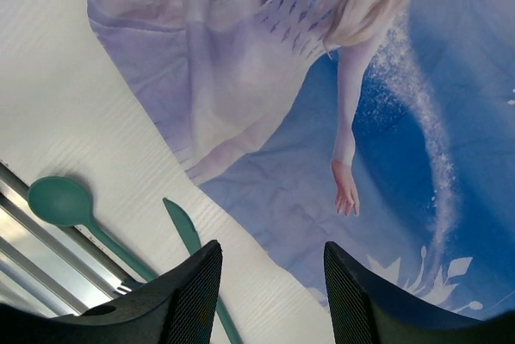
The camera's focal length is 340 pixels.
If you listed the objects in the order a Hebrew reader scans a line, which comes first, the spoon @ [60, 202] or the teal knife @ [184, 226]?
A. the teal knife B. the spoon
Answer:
A
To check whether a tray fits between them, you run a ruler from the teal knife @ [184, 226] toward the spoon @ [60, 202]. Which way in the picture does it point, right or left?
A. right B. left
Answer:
B
